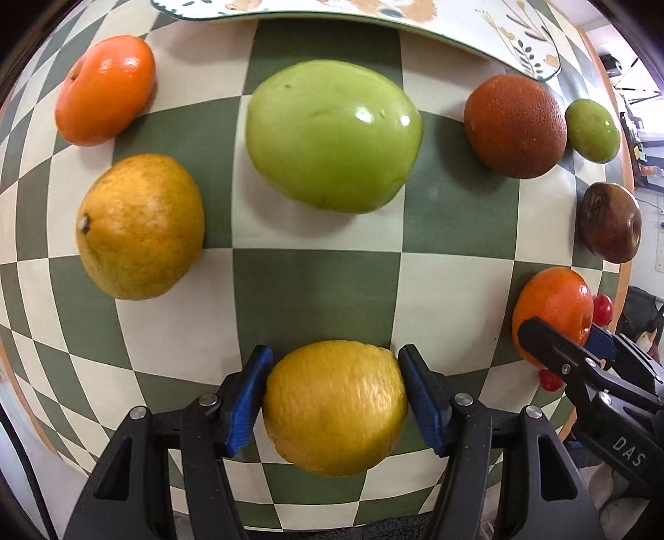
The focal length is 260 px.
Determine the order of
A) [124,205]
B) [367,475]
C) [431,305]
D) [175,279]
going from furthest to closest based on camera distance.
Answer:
[367,475]
[431,305]
[175,279]
[124,205]

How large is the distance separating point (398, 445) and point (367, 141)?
182 millimetres

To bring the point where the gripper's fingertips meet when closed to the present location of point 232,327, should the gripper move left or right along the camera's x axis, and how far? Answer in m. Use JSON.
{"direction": "left", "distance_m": 0.049}

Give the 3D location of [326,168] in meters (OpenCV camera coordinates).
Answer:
(-0.002, -0.031, 0.065)

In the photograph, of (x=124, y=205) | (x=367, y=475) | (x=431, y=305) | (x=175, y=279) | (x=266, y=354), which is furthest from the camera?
(x=367, y=475)

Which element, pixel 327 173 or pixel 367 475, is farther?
pixel 367 475

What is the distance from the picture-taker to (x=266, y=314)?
0.382ft

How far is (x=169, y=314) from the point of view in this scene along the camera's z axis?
11.1cm

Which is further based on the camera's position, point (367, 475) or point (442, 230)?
point (367, 475)

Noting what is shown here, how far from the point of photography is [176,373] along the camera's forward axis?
11.9 centimetres

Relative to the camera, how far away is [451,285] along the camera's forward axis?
0.12m

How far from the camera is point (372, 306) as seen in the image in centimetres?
12.1

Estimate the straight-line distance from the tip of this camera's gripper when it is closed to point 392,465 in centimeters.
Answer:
12.0

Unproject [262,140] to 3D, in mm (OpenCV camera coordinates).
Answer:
(-21, -41, 63)

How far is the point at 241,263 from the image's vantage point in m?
0.11

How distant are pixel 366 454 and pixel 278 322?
2.80 inches

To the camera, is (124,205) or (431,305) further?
(431,305)

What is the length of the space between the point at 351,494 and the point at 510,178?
0.26 m

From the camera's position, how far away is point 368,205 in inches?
3.08

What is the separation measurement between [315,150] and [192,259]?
6.1 cm

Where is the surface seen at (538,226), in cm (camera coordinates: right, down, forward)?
(13.3, -3.6, 12.2)

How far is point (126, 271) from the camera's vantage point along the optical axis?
2.48 inches

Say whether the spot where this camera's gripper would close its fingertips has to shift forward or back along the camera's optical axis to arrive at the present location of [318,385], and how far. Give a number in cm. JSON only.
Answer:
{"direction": "back", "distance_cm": 4.8}

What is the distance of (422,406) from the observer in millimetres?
78

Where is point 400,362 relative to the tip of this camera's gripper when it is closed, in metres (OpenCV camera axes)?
(0.030, 0.001, -0.025)

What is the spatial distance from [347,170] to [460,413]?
0.264 ft

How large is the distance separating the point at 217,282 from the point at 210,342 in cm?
3.3
